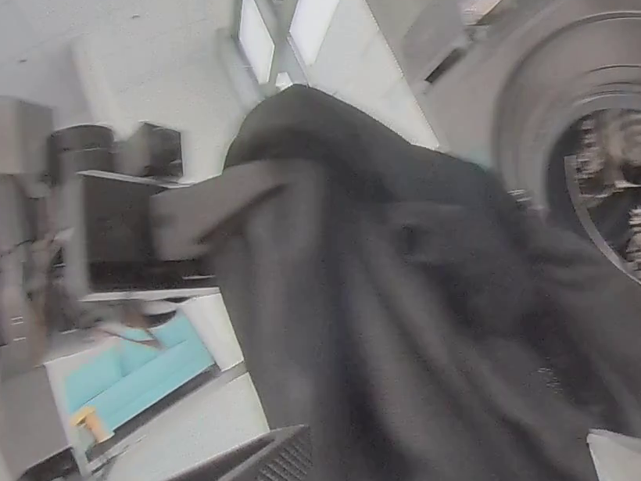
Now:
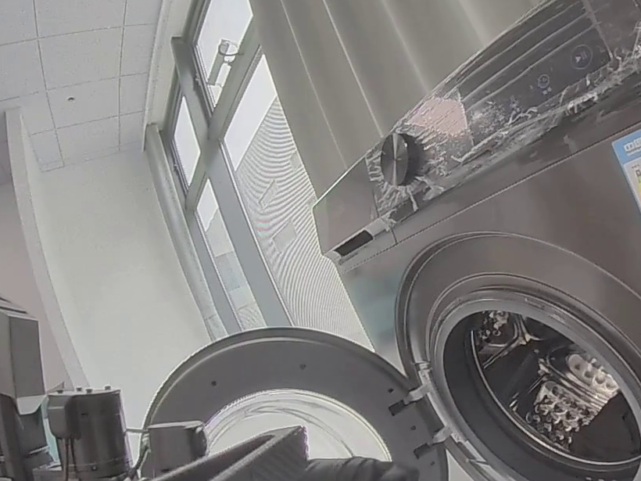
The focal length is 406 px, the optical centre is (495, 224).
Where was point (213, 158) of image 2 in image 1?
[283, 51]
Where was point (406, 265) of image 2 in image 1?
[501, 77]
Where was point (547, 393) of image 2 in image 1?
[640, 244]
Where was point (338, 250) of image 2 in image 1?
[427, 79]
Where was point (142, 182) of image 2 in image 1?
[218, 87]
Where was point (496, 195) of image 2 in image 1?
out of view
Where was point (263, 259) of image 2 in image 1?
hidden
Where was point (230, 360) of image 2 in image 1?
hidden
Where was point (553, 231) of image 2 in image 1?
out of view
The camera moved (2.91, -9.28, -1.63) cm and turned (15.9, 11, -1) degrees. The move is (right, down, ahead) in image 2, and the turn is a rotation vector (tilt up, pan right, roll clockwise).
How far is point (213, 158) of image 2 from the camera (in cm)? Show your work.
Match in image 1: (283, 51)
Lens distortion: too large to triangulate
Estimated depth ≈ 247.1 cm
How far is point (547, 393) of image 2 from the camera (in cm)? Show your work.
Match in image 1: (640, 244)
Lens distortion: too large to triangulate
Estimated depth ≈ 77.5 cm
